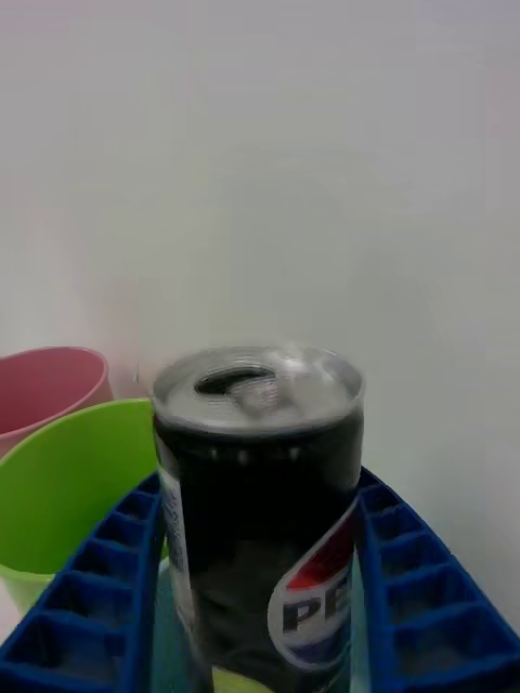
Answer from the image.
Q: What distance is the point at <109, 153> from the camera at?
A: ~35.2 centimetres
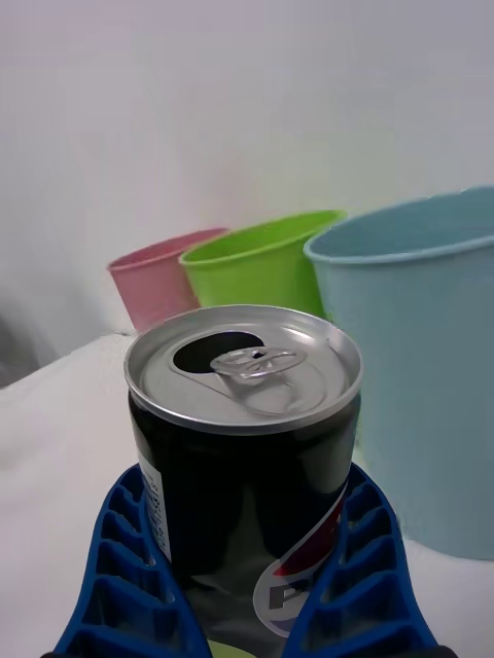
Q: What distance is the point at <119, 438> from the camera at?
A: ~55.4 centimetres
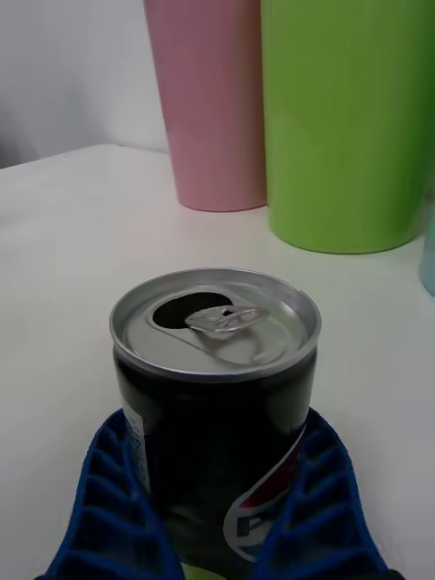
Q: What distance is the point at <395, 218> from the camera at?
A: ~30.3 centimetres
